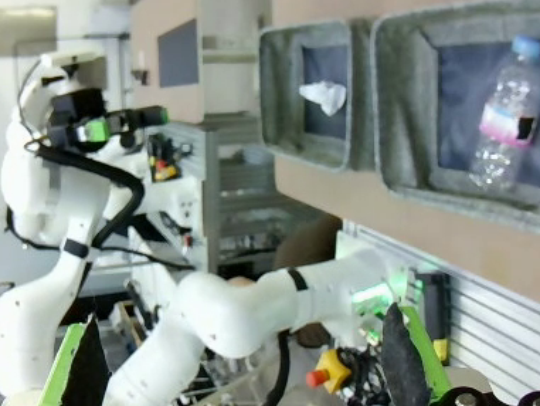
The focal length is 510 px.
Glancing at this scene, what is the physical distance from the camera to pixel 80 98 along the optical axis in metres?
0.665

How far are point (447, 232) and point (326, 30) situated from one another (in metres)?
0.365

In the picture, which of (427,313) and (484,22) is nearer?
(484,22)

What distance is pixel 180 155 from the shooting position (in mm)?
2183

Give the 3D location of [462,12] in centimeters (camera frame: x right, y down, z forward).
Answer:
(21.4, -20.4, 51.6)

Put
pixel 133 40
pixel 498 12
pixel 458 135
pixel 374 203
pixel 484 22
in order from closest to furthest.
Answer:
1. pixel 498 12
2. pixel 484 22
3. pixel 458 135
4. pixel 374 203
5. pixel 133 40

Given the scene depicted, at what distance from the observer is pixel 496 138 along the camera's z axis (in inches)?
20.24

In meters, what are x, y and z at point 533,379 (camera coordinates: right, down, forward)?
(0.405, 0.265, 0.691)

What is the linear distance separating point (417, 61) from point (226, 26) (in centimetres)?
123.7

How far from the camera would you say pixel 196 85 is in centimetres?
184.8

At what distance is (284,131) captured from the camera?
98.1 centimetres

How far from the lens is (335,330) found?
1.007 m

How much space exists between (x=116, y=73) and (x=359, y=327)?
18.690 ft

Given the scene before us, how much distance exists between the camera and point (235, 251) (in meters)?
2.287

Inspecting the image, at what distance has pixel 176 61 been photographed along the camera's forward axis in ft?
6.627

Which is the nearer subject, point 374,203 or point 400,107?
point 400,107

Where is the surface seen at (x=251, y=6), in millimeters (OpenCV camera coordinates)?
(-53, -661, 1673)

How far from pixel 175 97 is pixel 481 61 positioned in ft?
5.453

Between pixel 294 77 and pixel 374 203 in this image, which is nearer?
pixel 374 203

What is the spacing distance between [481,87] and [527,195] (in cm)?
13.9

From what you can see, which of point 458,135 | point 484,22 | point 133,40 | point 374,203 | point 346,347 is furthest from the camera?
point 133,40

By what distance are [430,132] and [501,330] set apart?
346 mm

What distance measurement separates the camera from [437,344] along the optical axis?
2.793 feet
